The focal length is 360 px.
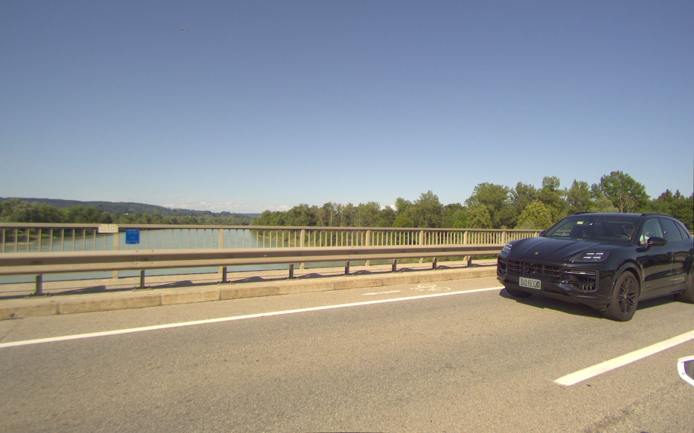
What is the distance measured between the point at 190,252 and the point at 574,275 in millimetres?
6286

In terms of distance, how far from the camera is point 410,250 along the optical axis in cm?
855

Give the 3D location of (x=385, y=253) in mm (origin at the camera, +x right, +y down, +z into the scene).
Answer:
(817, 755, 8093)

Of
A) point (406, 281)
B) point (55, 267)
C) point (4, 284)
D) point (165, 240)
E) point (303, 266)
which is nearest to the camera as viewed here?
point (55, 267)

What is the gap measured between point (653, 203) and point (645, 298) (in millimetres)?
95749

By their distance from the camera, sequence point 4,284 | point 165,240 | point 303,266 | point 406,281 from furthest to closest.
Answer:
point 303,266 → point 406,281 → point 165,240 → point 4,284

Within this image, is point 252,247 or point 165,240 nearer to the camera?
point 252,247

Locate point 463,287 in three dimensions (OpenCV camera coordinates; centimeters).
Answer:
(246, 142, 767)

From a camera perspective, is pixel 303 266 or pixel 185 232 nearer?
pixel 185 232

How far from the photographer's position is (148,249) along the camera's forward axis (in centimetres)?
567

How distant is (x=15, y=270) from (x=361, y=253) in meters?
5.68

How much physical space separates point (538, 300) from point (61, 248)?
7.96 meters

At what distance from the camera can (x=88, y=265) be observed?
5.29 metres

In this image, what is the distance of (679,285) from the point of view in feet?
22.5

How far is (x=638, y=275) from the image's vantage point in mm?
5766

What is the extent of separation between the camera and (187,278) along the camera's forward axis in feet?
22.1

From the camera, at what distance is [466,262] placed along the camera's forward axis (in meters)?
10.1

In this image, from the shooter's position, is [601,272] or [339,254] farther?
[339,254]

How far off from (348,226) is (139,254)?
4.87 meters

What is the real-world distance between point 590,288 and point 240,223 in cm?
664

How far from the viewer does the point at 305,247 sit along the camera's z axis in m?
7.05

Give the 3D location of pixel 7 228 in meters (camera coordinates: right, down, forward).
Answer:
(-5.62, 0.14, 5.85)

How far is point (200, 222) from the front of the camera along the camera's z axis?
7.54 m
